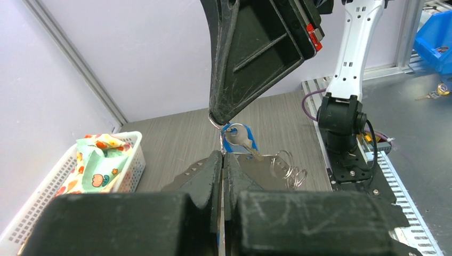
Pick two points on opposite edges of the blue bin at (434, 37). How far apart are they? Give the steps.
True size ≈ 15.1 cm
Edge pixels: (432, 15), (432, 67)
Size in pixels = 67 - 15 = 52 px
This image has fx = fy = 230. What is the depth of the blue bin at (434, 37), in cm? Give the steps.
Depth = focal length · true size / size in pixels = 230 · 15.1 / 52 = 66.8 cm
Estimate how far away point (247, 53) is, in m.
0.161
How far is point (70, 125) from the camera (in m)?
0.740
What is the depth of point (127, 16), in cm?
68.6
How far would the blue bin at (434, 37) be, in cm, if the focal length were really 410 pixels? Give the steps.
Depth = focal length · true size / size in pixels = 410 · 15.1 / 52 = 119.1 cm
